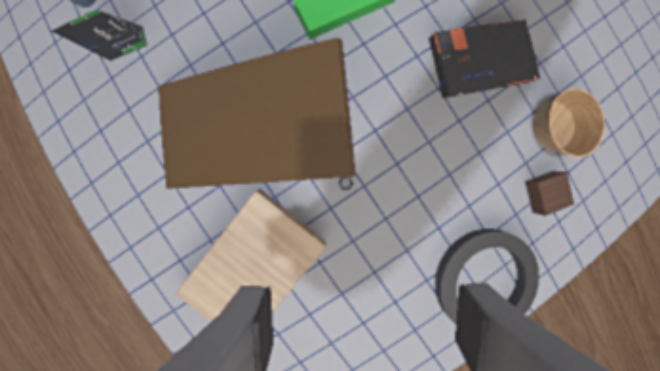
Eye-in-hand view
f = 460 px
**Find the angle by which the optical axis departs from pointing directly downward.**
4 degrees

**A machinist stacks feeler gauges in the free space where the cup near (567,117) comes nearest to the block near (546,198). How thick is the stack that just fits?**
17 millimeters

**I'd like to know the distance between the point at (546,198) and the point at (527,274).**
80 millimeters

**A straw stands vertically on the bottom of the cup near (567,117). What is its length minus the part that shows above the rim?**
44 millimeters

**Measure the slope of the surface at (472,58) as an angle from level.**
0 degrees

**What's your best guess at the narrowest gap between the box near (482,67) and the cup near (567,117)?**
23 millimeters

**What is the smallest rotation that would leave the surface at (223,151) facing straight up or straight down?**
33 degrees

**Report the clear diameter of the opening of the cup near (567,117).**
64 millimeters

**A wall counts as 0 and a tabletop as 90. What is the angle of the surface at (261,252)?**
90 degrees

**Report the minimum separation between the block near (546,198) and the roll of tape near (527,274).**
32 millimeters

